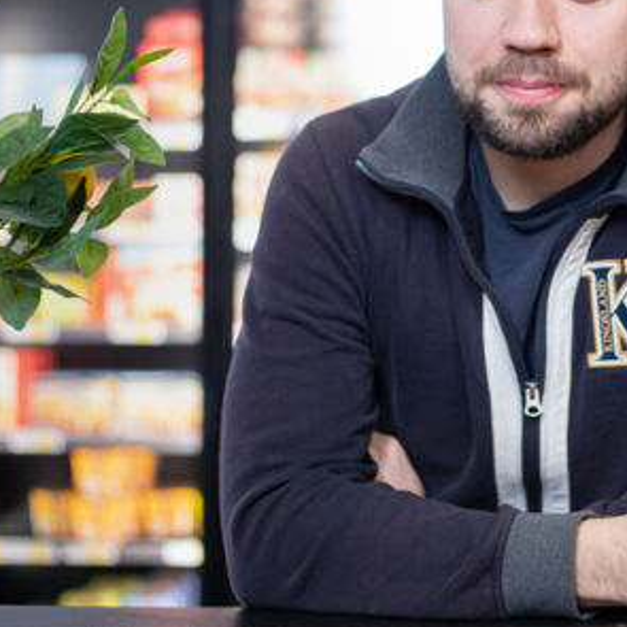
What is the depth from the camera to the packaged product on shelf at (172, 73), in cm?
382.6
